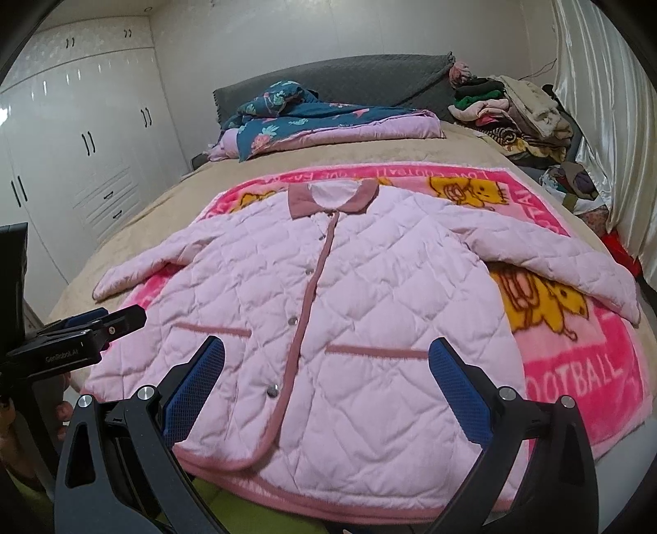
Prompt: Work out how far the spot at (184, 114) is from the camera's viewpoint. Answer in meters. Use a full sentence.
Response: The depth of the spot at (184, 114) is 2.129 m.

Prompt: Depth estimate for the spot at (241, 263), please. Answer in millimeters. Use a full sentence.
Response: The depth of the spot at (241, 263) is 447 mm.

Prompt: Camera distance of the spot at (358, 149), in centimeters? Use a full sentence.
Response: From the lens, the spot at (358, 149) is about 112.0 cm away.

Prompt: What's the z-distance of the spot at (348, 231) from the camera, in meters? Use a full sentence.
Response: From the viewpoint of this photo, the spot at (348, 231) is 0.464 m away.

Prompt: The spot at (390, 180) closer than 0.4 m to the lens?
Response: no

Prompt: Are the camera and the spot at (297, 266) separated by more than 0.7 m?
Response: no

